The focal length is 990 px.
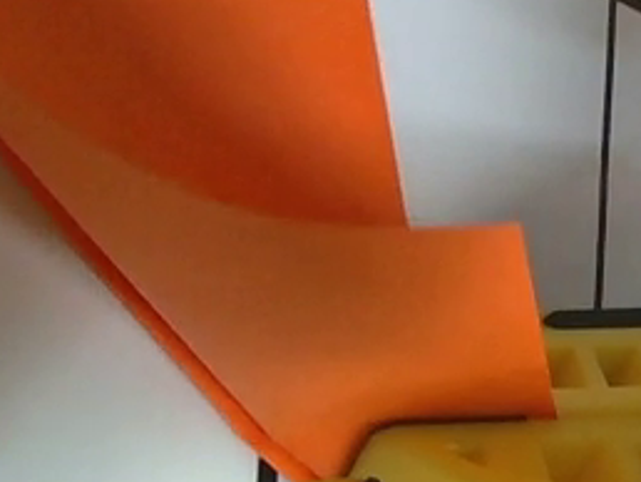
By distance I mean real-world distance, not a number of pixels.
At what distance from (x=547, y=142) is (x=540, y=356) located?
72 mm

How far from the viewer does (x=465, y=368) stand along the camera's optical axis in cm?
13.6

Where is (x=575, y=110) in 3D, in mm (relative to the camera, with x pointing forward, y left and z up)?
(204, -54, 28)

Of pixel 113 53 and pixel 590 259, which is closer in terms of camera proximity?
pixel 113 53

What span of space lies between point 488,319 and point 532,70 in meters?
0.075

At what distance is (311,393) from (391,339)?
0.013 metres

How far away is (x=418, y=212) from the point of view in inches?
6.53

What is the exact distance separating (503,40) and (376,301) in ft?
0.233

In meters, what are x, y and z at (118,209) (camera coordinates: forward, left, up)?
(0.122, 0.023, 0.004)

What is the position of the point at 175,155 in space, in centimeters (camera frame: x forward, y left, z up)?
(12.8, 1.8, 1.1)

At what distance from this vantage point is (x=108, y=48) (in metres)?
0.119

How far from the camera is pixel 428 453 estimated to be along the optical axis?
0.133m

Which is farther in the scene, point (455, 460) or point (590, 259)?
point (590, 259)

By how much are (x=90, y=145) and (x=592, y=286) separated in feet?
0.427

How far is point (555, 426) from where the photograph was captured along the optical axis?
0.138 metres

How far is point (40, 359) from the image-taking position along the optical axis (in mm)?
117

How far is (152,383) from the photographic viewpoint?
0.128m

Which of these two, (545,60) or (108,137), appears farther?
(545,60)

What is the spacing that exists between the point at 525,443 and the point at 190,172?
0.189 feet

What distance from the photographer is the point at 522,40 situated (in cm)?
18.7

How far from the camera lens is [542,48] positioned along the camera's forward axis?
0.193m
